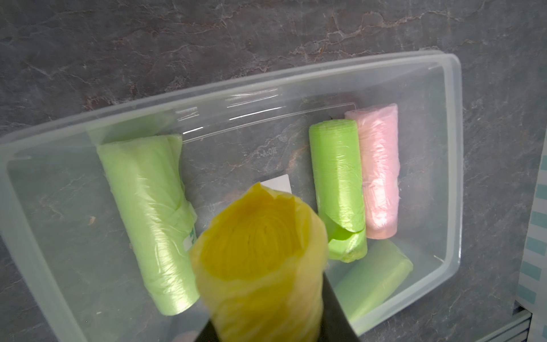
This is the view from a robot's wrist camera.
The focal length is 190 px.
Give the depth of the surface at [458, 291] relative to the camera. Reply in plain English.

Looking through the camera, the surface at [458, 291] is about 35.9 cm away.

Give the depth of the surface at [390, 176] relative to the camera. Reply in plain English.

Looking through the camera, the surface at [390, 176] is about 20.5 cm away.

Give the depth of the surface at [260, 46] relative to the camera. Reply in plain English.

Looking through the camera, the surface at [260, 46] is about 19.3 cm away.

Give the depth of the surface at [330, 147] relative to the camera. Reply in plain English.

Looking through the camera, the surface at [330, 147] is about 18.8 cm away.

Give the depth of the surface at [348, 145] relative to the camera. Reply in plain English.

Looking through the camera, the surface at [348, 145] is about 18.5 cm away.

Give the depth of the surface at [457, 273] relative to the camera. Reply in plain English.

Looking through the camera, the surface at [457, 273] is about 34.9 cm away.

